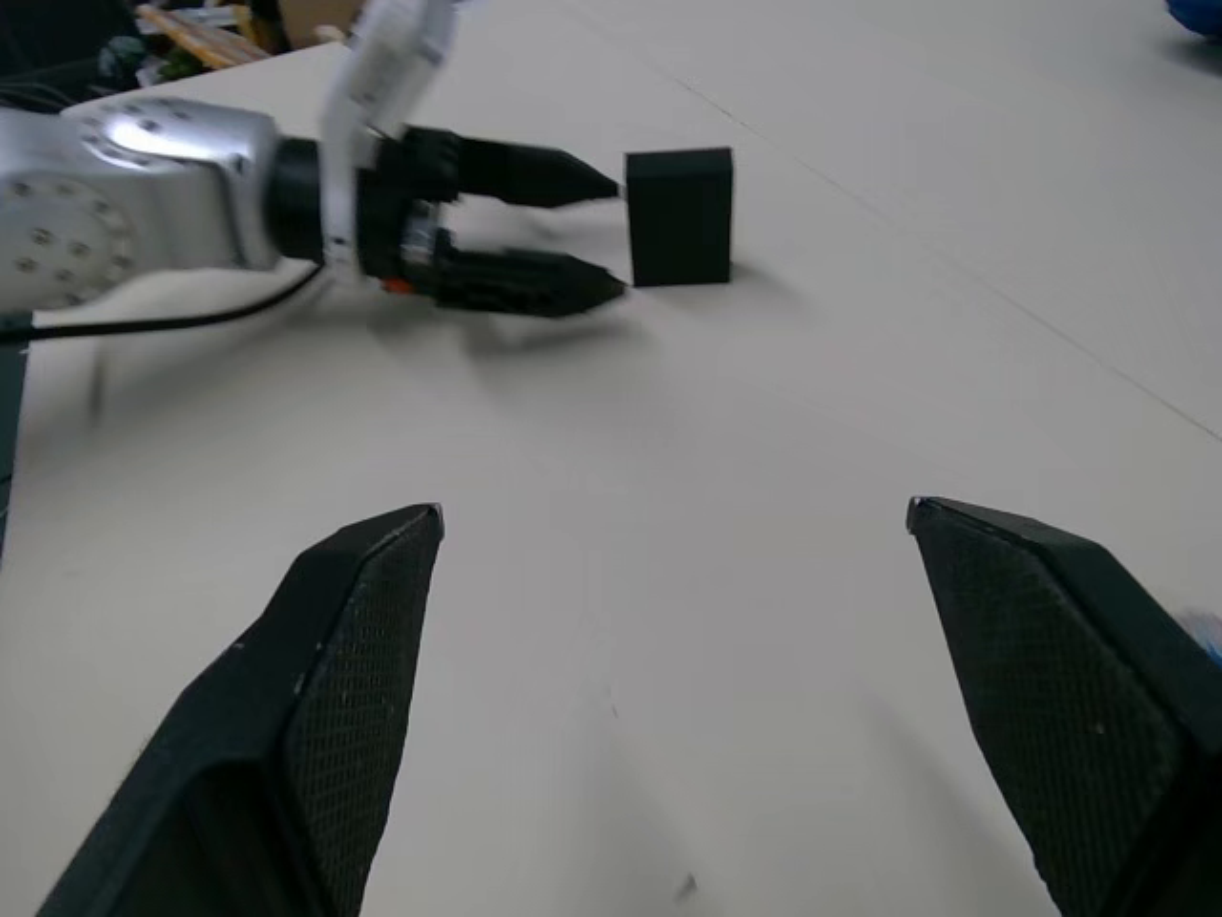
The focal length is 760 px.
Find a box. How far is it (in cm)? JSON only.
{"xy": [678, 218], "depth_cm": 31.2}
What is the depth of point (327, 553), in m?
0.077
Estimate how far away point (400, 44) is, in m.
0.247
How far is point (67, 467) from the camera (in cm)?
29.5
